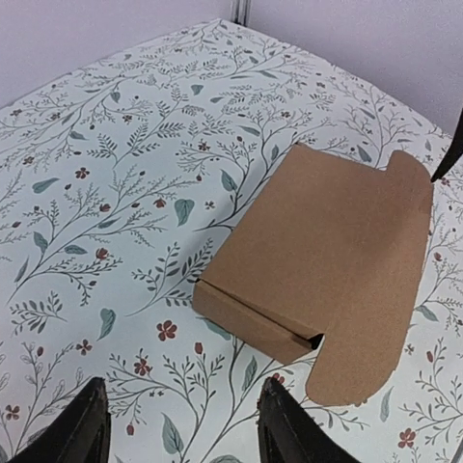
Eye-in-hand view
Counting only the direction the gripper points, the cardboard @ (322, 258) is ahead of the jaw tips by 120 mm.
In the left-right direction, the cardboard @ (322, 258) is displaced from the claw by 94 mm to the right.
